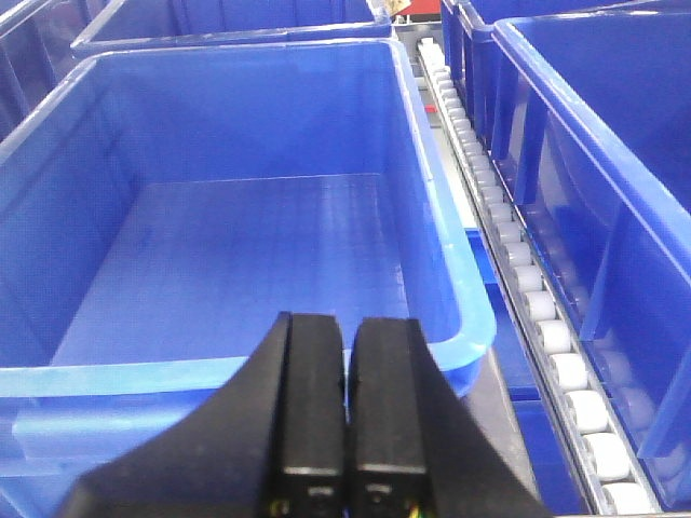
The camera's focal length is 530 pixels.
### Along the viewing direction, how far away is the spot at pixel <303, 325>?
Approx. 117 millimetres

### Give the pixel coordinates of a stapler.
No stapler in view, so I can't say.

### Less than 320 millimetres from the camera: is that where the spot at pixel <72, 422> is?
Yes

### Between the spot at pixel <587, 304> and the empty blue crate near <248, 271>, what's the distance?
Approx. 293 millimetres

